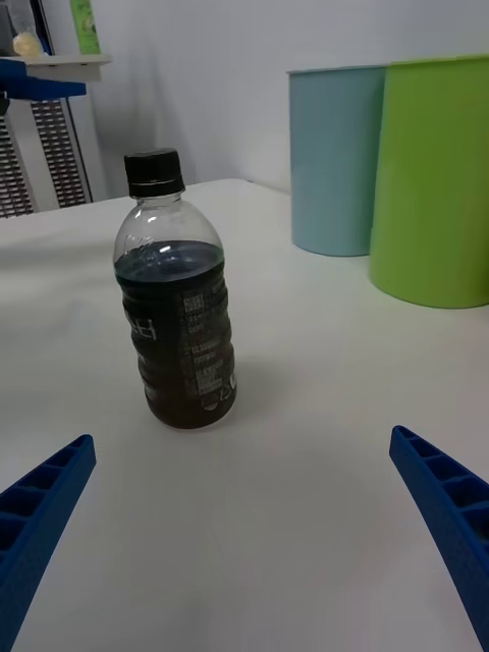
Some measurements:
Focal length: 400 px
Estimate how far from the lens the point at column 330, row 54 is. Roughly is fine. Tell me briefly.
Close to 25 inches.
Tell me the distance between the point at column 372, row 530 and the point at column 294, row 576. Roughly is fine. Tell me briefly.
roughly 2 inches
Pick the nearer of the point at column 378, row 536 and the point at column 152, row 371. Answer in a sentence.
The point at column 378, row 536 sits closer.
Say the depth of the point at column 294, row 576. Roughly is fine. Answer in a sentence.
That's 8 inches.
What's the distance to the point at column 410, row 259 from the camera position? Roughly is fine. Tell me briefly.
Somewhere near 16 inches.
